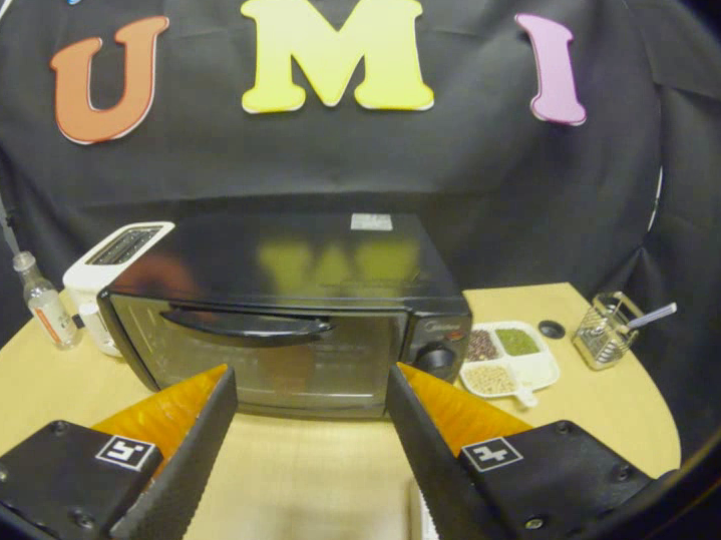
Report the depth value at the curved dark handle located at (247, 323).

Estimated at 0.226 meters.

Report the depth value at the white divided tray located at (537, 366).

Estimated at 0.400 meters.

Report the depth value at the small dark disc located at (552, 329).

Estimated at 0.483 meters.

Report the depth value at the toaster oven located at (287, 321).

Estimated at 0.232 meters.

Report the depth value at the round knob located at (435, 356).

Estimated at 0.255 meters.

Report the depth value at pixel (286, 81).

Estimated at 0.477 meters.

